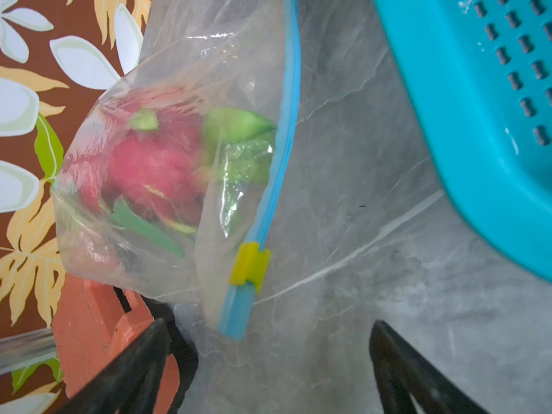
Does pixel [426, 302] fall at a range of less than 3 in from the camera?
no
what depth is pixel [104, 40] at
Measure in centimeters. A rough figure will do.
~37 cm
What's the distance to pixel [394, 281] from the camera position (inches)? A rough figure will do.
~6 in
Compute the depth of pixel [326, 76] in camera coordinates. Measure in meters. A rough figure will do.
~0.19 m
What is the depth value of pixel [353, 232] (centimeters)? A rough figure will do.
~17 cm
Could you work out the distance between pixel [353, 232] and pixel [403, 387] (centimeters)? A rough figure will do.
~10 cm
